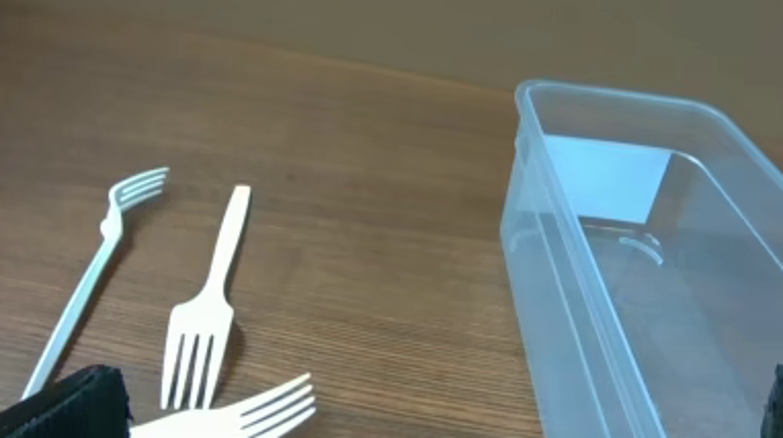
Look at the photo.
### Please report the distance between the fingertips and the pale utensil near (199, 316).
About 255 millimeters

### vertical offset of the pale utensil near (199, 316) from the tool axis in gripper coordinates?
Down by 133 millimeters

